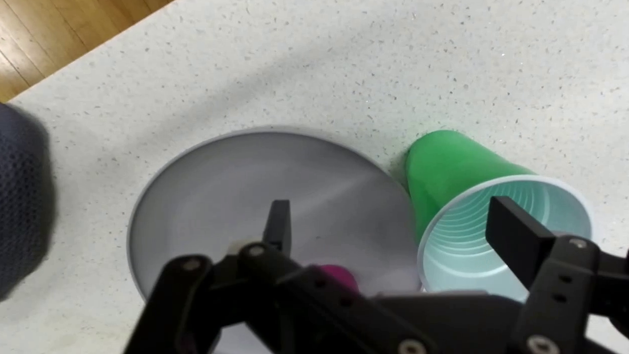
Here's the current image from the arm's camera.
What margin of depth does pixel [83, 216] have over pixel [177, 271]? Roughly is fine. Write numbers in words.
twenty-two centimetres
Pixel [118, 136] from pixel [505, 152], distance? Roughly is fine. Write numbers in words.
thirty-one centimetres
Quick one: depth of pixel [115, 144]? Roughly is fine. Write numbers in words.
twenty-nine centimetres
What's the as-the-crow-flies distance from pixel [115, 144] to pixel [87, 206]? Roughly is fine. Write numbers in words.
seven centimetres
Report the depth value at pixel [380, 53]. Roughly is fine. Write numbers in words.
twenty-six centimetres
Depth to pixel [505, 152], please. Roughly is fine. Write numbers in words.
twenty-nine centimetres
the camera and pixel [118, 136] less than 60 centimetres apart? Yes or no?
yes
